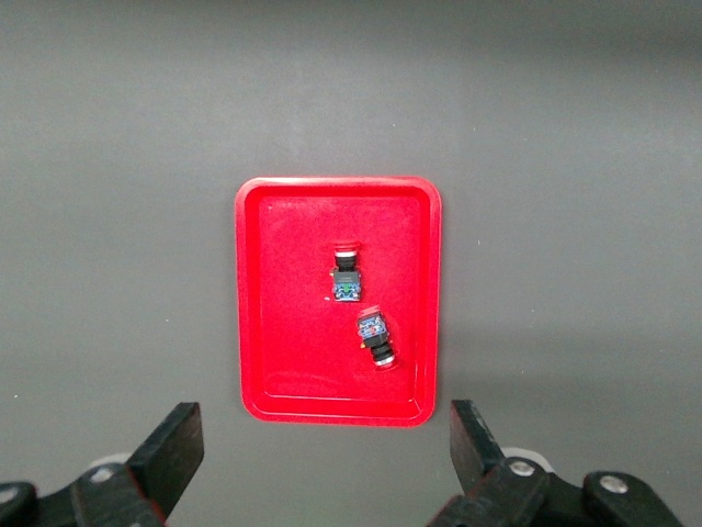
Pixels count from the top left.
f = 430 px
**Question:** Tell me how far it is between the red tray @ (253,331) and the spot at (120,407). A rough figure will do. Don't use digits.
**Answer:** Two hundred fifty-one millimetres

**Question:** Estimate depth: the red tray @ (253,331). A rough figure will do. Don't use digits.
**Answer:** Five hundred ninety millimetres

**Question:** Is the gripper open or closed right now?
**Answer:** The gripper is open, with its two fingers spread wide apart.

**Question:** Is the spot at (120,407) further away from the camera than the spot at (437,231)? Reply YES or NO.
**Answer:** YES

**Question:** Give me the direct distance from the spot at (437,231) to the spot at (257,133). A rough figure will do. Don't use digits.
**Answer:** Two hundred seventy millimetres

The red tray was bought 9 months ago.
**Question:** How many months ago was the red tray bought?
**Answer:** 9 months ago

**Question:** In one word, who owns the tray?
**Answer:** Unknown

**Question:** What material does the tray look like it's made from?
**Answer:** Shiny plastic

